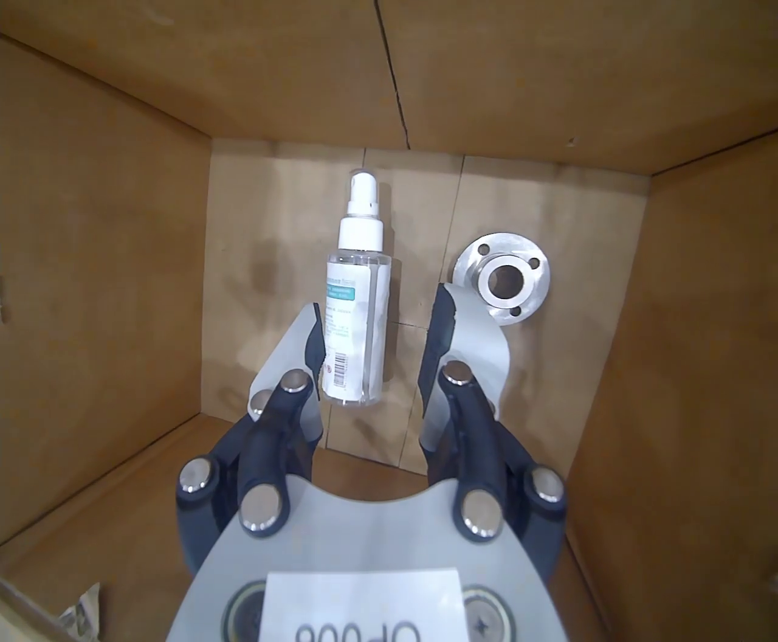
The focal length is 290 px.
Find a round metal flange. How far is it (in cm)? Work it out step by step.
Location: (503, 266)
Edge pixels: (471, 243), (540, 304)
Size in the image = sqrt((540 - 471)^2 + (304 - 243)^2) = 92 px
Physical size ≈ 5.5 cm
Distance = focal length * physical size / size in the image = 290 * 5.5 / 92 = 17.3 cm
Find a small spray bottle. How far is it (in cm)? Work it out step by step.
Location: (357, 270)
Edge pixels: (349, 406), (365, 171)
Size in the image = sqrt((365 - 349)^2 + (406 - 171)^2) = 236 px
Physical size ≈ 13.4 cm
Distance = focal length * physical size / size in the image = 290 * 13.4 / 236 = 16.5 cm
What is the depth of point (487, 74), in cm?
10.2
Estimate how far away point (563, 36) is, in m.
0.079
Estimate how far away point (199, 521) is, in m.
0.061
